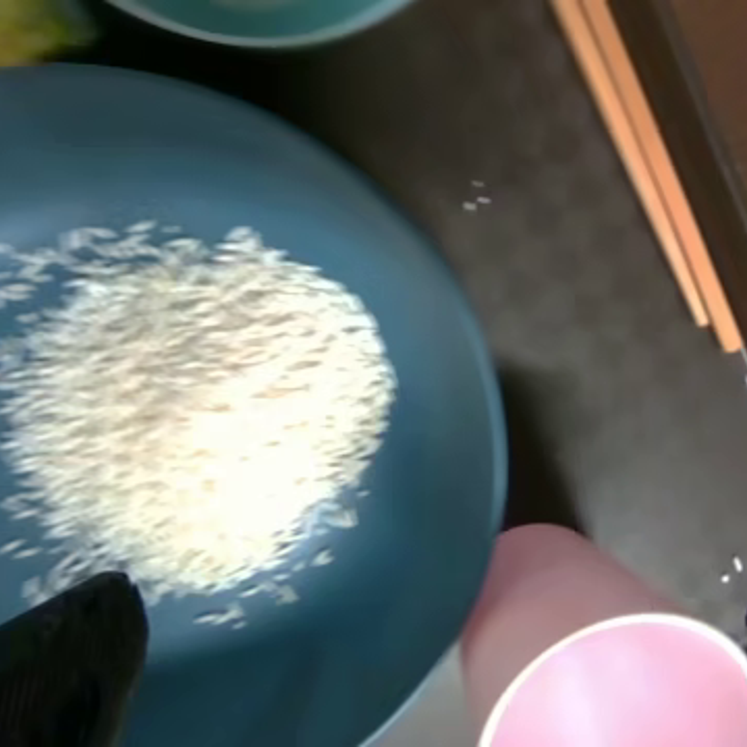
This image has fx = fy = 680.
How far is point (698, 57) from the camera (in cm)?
22.7
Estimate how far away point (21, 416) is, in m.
0.202
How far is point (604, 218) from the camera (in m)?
0.228
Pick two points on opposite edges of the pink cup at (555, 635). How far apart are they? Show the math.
True size ~ 7.1 cm
Endpoints: (463, 635), (725, 635)
Apparent size = 725 - 463 = 262 px
